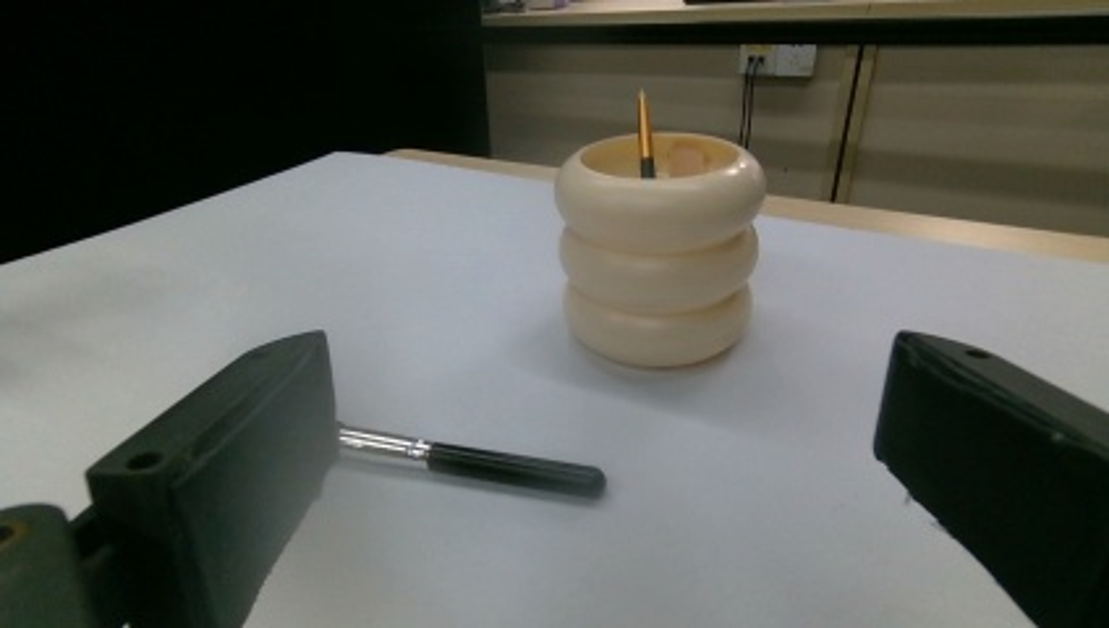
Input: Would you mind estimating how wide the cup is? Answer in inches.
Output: Around 3.7 inches, I'd say.
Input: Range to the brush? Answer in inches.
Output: Approximately 9.2 inches.
